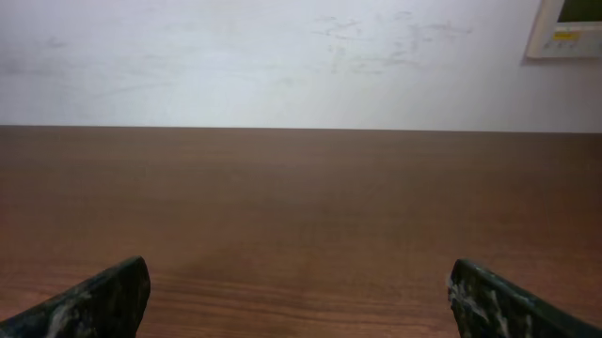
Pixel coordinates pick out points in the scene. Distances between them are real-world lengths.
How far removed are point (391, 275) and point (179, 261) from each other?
223mm

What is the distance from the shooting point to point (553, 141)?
551mm

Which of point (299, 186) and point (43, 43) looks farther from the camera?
point (43, 43)

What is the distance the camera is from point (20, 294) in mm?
296

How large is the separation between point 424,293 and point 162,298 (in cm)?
24.8

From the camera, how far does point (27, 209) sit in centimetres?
41.7

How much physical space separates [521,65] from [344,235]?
18.16 inches

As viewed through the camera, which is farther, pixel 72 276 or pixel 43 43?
pixel 43 43

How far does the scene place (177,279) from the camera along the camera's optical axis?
1.008ft

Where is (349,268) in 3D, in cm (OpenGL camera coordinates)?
(5.3, -10.4, -31.3)

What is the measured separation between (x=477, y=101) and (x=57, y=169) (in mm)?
759

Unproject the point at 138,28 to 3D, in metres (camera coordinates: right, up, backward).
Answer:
(-0.297, 0.260, -0.564)

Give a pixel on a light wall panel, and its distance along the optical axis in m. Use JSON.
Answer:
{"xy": [569, 23], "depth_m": 0.487}

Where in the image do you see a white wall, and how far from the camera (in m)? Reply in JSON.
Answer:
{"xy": [281, 56], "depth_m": 0.565}

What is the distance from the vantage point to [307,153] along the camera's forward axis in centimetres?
53.8

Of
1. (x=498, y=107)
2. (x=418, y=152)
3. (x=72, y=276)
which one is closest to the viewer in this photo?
(x=72, y=276)

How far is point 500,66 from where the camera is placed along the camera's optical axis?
53.6 cm

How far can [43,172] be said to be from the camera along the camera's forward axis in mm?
504

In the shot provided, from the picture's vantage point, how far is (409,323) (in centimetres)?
26.0
